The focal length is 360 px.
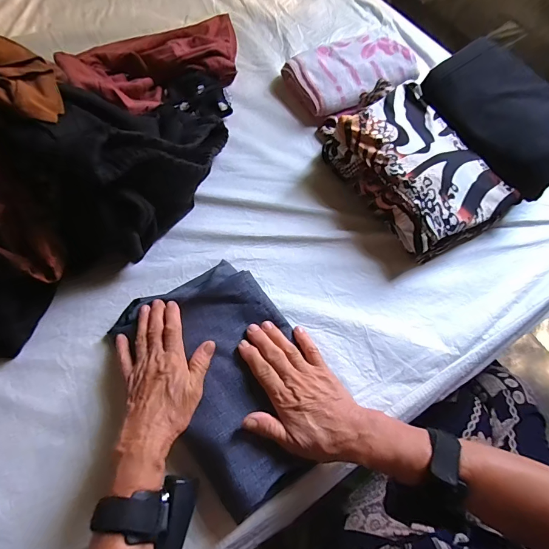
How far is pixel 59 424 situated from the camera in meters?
0.411

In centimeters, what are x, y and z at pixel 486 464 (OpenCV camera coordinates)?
(18.9, 17.0, 32.4)

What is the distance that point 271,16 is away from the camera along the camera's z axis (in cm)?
75.5

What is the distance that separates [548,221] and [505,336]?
0.729 ft

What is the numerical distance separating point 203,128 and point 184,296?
248 millimetres

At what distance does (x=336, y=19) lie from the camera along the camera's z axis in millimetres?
762

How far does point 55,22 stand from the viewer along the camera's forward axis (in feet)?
2.356

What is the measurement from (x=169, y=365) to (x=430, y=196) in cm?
38.4

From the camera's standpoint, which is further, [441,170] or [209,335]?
[441,170]

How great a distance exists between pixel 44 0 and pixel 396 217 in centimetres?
84.9

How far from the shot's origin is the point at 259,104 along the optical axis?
0.639 metres

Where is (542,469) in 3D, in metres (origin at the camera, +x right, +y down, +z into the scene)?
(0.237, 0.173, 0.322)

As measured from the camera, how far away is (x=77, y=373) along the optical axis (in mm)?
433

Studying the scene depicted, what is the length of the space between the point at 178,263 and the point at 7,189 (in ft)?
0.670

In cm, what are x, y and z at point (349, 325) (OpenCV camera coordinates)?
(9.6, 6.6, 46.4)

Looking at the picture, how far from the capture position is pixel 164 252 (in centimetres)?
50.8

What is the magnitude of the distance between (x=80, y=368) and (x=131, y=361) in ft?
0.253

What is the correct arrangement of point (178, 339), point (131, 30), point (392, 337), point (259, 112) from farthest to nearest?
point (131, 30) > point (259, 112) > point (392, 337) > point (178, 339)

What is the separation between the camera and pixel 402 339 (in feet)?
1.506

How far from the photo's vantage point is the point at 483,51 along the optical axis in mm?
571

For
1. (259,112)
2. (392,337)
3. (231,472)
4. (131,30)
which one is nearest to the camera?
(231,472)

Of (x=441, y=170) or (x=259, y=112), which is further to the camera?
(x=259, y=112)

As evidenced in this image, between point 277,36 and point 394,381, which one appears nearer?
point 394,381
